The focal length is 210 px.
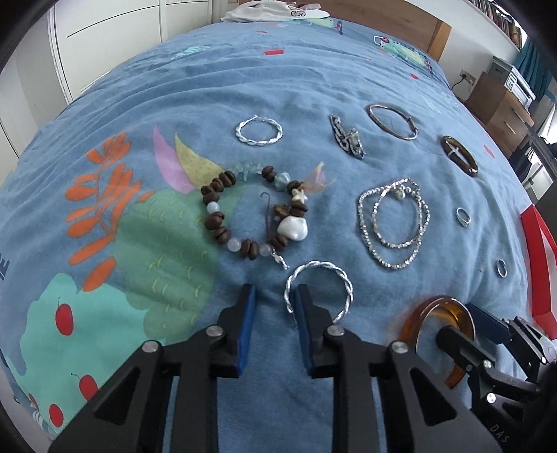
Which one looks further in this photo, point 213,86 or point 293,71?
point 293,71

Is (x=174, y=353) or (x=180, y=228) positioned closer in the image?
(x=174, y=353)

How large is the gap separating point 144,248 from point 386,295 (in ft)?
0.492

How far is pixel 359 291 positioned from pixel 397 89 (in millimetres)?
404

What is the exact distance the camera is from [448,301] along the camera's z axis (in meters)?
0.110

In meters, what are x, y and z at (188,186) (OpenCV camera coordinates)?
(-0.059, -0.033, 0.134)

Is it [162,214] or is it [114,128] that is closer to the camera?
[162,214]

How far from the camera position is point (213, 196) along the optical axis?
0.125 meters

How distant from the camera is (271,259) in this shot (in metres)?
0.118

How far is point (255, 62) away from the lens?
236 millimetres

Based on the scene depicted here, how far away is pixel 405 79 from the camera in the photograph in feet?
1.238

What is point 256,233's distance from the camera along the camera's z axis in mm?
123

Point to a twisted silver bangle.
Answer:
(323, 264)

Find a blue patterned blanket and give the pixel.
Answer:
(313, 83)

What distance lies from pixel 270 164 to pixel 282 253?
0.220ft

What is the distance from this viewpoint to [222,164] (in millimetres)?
145

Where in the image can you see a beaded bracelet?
[218, 223]

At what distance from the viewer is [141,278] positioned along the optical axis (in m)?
0.104

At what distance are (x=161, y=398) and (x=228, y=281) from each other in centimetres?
7.0

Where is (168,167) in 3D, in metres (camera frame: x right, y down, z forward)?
(-0.080, -0.051, 0.140)
